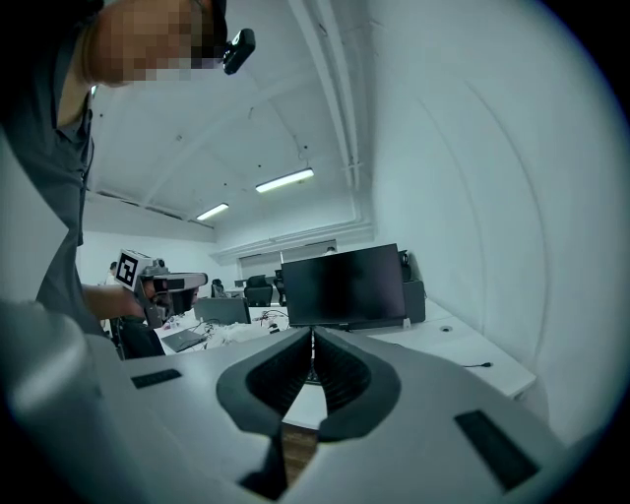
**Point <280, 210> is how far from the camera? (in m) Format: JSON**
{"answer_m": 3.92}

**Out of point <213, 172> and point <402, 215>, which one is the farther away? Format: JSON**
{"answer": "point <213, 172>"}

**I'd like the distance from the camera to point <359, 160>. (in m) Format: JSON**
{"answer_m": 2.34}

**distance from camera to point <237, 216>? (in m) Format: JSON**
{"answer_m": 4.36}

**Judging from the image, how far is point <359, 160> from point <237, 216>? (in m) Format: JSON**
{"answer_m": 3.85}

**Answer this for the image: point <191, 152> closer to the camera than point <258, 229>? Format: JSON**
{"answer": true}

